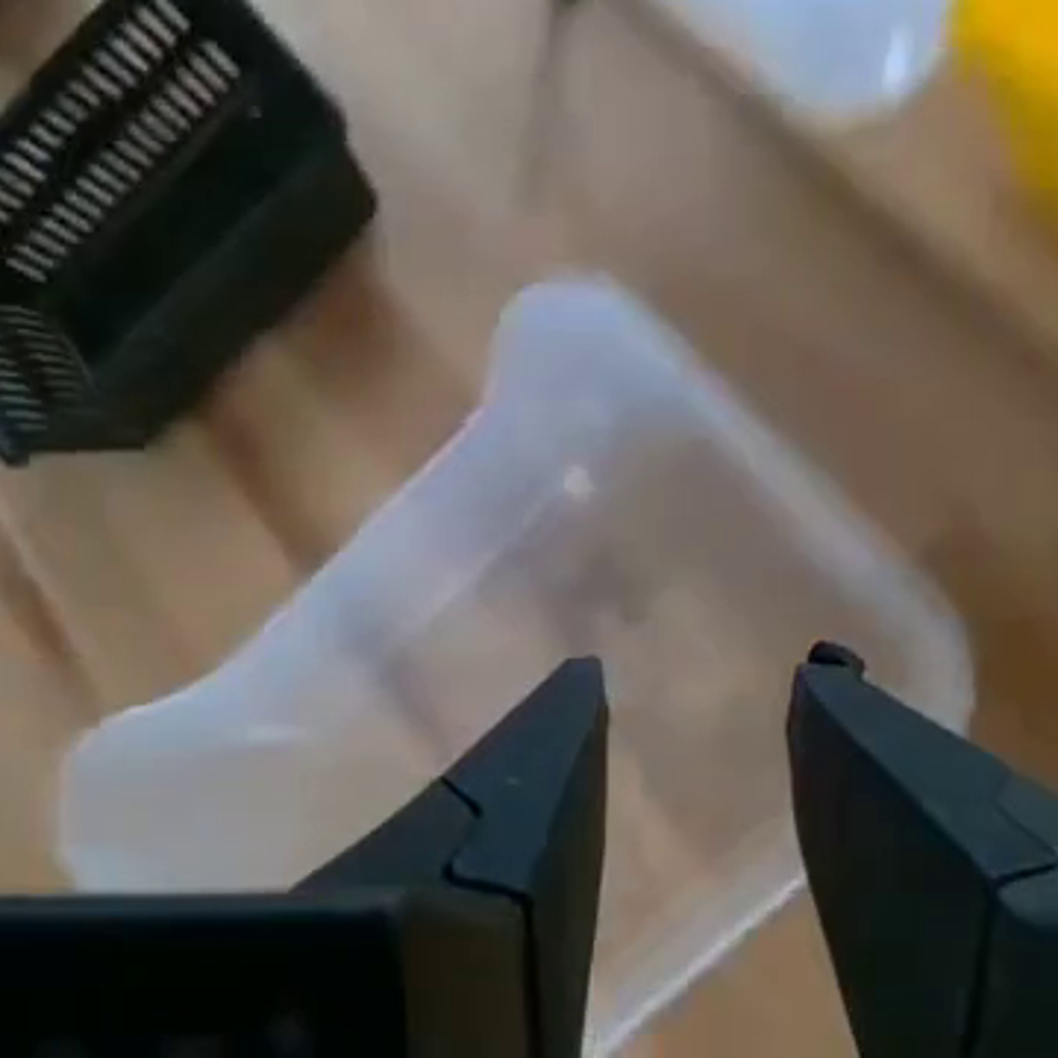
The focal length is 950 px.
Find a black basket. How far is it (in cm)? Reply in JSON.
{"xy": [154, 207], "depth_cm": 36.3}
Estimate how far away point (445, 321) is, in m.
0.320
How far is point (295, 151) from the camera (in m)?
0.346
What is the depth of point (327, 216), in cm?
31.8
